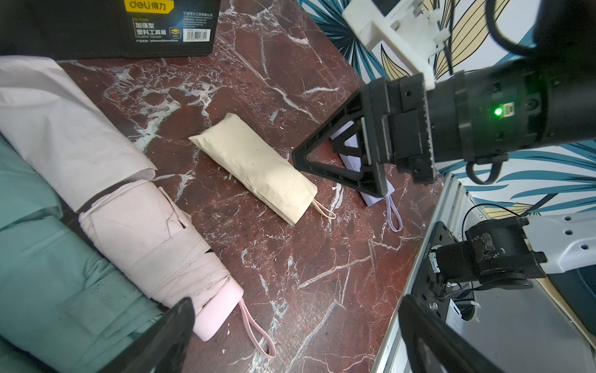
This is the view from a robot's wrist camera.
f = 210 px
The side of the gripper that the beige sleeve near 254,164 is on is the left.
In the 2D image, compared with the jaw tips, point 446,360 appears lower.
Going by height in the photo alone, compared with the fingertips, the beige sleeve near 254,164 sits higher.
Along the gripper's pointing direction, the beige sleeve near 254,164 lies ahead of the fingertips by 19.2 centimetres.
